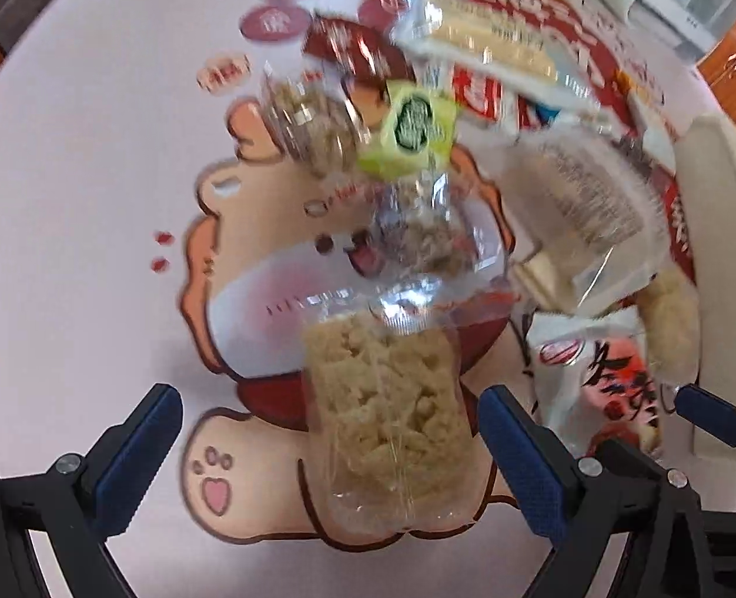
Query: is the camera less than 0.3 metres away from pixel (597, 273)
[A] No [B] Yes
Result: B
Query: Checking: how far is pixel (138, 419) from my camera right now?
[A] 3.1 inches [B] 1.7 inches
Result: A
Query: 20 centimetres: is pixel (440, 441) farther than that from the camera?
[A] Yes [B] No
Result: B
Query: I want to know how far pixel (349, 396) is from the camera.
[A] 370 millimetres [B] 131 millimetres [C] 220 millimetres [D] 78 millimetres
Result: B
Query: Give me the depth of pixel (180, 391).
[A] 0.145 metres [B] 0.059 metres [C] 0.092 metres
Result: A
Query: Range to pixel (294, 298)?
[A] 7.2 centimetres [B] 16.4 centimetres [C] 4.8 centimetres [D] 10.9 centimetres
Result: B
